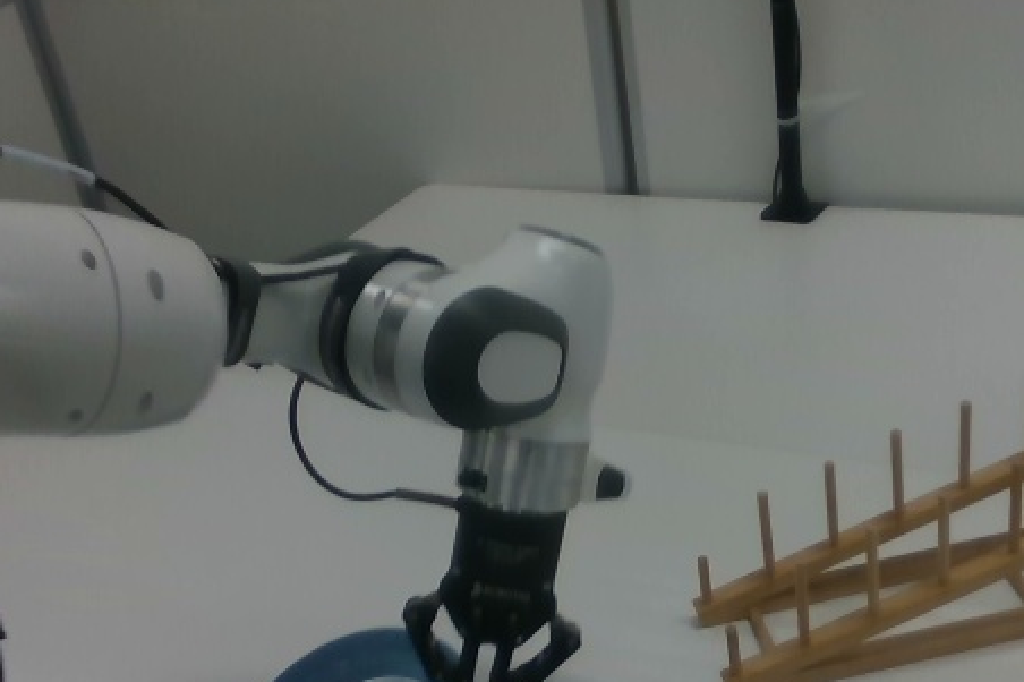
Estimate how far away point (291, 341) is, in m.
0.87
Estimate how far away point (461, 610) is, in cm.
95.8
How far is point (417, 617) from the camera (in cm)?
95.7
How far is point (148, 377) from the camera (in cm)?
64.8
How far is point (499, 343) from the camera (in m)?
0.82
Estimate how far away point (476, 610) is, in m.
0.95
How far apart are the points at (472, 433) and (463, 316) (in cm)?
12.1
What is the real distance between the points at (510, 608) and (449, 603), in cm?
4.3
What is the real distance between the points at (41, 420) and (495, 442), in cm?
33.2
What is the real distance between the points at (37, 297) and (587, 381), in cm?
39.3
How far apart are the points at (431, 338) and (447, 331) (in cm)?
1.0
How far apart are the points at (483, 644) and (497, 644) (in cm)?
1.2
